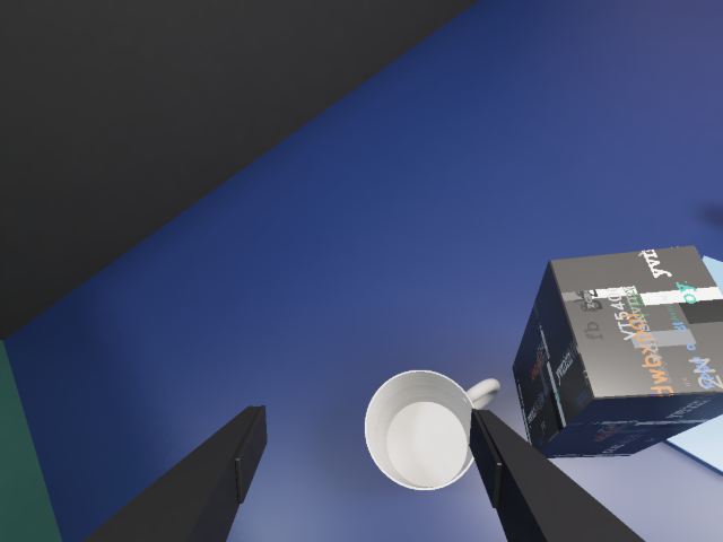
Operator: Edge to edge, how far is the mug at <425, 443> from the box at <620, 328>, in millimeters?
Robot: 20
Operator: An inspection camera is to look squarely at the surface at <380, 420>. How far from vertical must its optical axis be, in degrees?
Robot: 84
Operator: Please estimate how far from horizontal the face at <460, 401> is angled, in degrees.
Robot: 85
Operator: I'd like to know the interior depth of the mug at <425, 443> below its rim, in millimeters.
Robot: 65
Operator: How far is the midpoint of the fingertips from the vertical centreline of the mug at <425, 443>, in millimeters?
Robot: 37
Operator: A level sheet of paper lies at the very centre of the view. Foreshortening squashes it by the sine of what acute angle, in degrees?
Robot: 55
